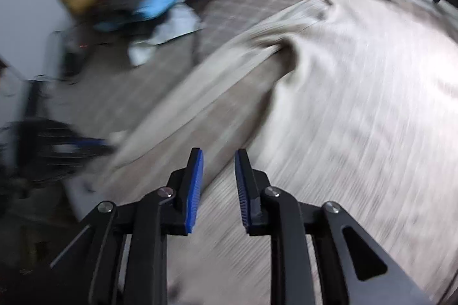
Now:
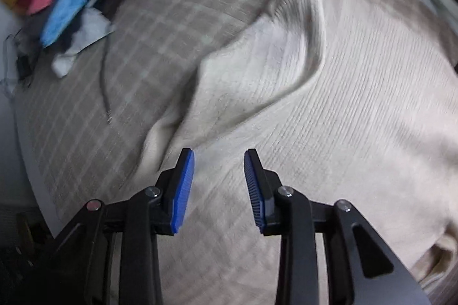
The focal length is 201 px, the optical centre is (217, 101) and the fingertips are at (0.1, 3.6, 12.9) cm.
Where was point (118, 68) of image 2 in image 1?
[216, 55]
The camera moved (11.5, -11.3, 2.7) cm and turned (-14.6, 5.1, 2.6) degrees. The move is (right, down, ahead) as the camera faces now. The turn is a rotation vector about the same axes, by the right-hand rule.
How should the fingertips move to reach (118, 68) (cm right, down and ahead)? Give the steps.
In image 1: (216, 55)
Lens distortion: too large to triangulate
Depth by eye ~ 28.3 cm
Right of the camera ~ -15.4 cm
Down from the camera ~ -5.1 cm
From the fingertips = (right, down, depth) - fingertips = (-15.4, -5.1, 28.3) - (0.1, 3.6, 12.9) = (-15.5, -8.7, 15.4) cm
Would closing now pinch that exact spot? no
